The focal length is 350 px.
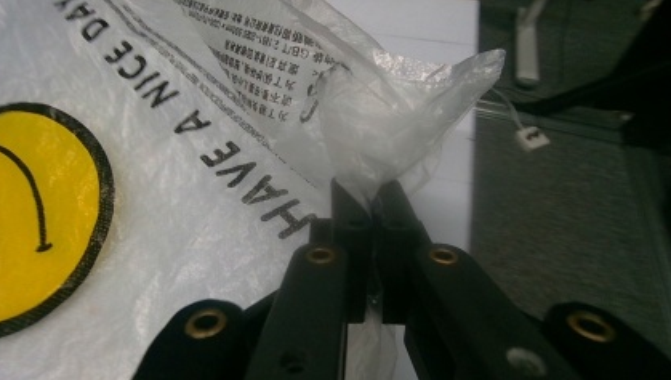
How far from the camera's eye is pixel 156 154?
153 mm

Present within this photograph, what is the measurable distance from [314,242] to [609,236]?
1.068 meters

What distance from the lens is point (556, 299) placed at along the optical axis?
0.799 meters

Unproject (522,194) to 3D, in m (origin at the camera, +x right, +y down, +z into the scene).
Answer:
(0.511, 0.013, 0.948)

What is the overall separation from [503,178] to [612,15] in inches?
38.76

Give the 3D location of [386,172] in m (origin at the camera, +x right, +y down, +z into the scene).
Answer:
(0.016, -0.006, 0.111)

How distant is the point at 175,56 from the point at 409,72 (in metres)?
0.122

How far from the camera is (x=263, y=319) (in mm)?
66

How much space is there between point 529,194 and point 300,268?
1.028 m

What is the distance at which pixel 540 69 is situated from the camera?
3.925 feet

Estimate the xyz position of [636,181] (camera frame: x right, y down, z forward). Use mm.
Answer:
(837, -22, 963)

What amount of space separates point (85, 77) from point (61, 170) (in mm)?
53

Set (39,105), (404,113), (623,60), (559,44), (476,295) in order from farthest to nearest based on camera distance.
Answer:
1. (559,44)
2. (623,60)
3. (39,105)
4. (404,113)
5. (476,295)

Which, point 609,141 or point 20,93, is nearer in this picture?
point 20,93

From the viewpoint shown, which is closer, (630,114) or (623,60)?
(623,60)

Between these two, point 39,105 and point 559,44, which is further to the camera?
point 559,44

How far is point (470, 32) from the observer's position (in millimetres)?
206

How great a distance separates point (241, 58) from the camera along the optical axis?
0.154 meters

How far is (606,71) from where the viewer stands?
46.74 inches

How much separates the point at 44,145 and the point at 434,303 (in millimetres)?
184

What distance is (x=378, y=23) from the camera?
0.703 feet

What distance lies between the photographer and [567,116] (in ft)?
3.598

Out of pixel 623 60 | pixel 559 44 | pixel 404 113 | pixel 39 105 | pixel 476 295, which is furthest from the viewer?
pixel 559 44
